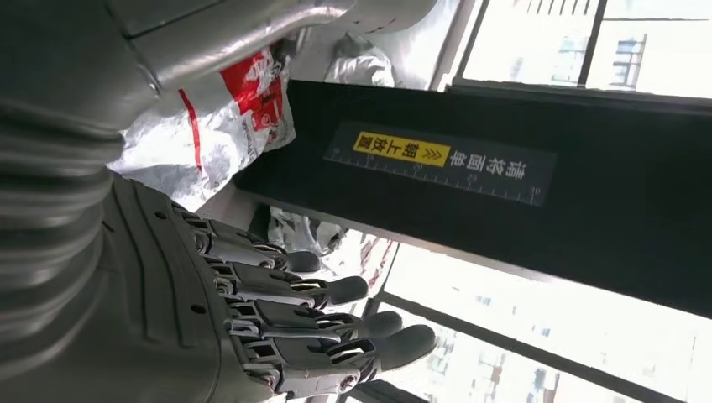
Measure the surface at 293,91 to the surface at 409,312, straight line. approx. 2.50 m
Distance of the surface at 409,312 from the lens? approx. 2.71 m
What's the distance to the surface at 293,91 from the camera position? approx. 0.46 m
